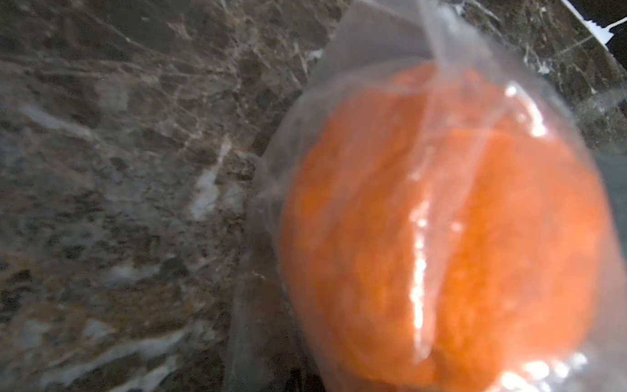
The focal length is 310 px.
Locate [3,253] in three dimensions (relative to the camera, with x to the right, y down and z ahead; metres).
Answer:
(-0.074, 0.013, 0.069)

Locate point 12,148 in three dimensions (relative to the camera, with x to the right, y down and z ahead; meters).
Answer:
(-0.076, -0.011, 0.074)

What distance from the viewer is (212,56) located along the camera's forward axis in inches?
4.22

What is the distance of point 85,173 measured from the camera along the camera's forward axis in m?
0.081

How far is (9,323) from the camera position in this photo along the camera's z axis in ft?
0.219

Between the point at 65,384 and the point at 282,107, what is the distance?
10.2cm

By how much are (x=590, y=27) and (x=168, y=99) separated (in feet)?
1.568

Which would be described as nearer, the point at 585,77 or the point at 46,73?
the point at 46,73

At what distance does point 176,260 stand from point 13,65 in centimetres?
6.2

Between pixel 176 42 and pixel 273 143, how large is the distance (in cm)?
4.3

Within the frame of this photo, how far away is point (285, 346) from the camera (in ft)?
0.330

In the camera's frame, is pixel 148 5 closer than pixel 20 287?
No

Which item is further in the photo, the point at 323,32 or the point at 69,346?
the point at 323,32

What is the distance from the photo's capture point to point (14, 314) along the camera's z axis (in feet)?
0.221

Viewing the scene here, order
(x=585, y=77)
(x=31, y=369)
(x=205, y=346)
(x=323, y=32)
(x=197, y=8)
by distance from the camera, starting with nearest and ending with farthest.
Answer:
(x=31, y=369) < (x=205, y=346) < (x=197, y=8) < (x=323, y=32) < (x=585, y=77)

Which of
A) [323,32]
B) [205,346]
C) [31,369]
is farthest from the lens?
[323,32]

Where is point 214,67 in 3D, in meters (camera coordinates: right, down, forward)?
(-0.034, -0.041, 0.107)

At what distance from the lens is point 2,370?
2.53 inches

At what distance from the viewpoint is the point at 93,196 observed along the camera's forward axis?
81 mm

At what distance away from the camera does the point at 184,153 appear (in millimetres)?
96

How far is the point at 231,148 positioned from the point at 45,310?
6.6 centimetres

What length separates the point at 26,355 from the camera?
0.067 m

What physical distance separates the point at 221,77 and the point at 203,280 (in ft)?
0.213
